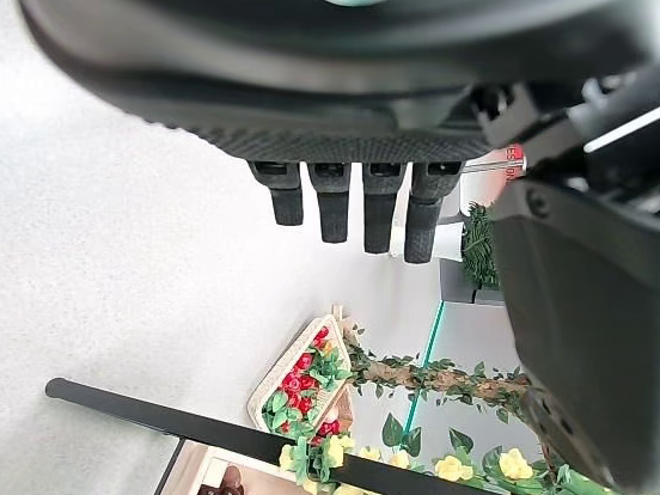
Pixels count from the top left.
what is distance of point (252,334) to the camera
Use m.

around 1.055 m

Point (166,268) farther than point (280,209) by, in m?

around 0.656 m

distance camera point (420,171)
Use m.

around 0.113 m

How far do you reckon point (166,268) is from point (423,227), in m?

around 0.769 m

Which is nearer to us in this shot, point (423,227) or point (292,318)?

point (423,227)

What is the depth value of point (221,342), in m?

around 0.951 m

